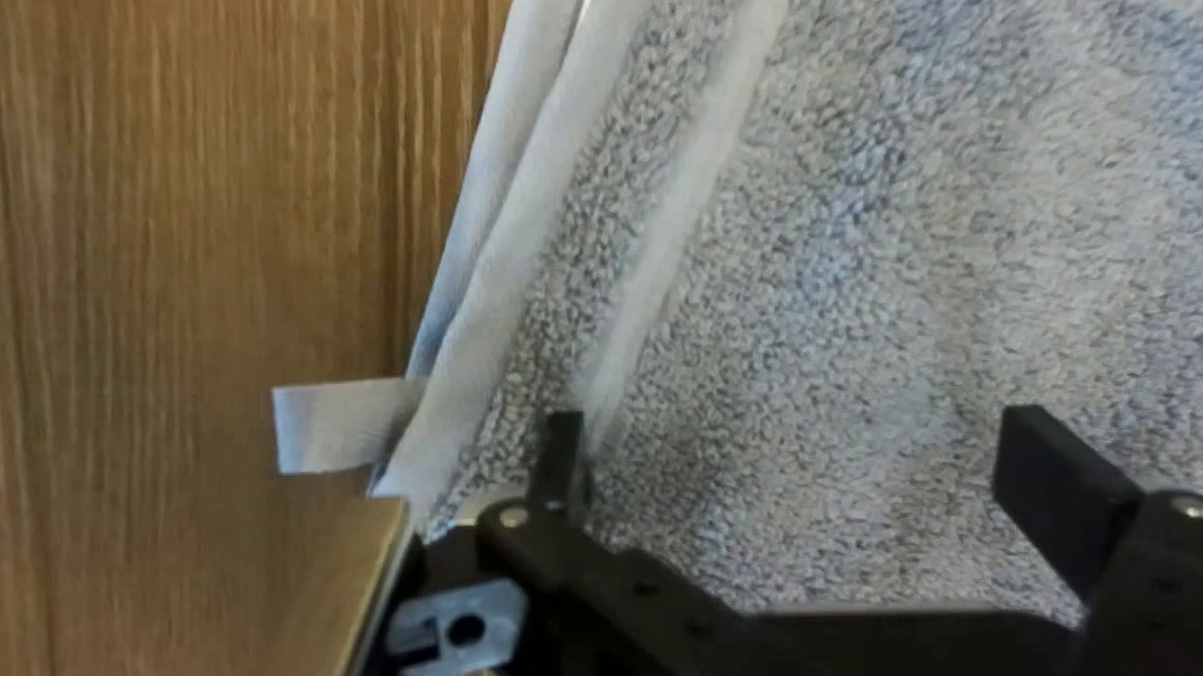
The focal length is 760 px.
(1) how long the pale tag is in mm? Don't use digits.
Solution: Twenty-eight millimetres
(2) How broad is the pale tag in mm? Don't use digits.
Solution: Nineteen millimetres
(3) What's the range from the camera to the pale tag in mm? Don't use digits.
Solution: One hundred sixty-three millimetres
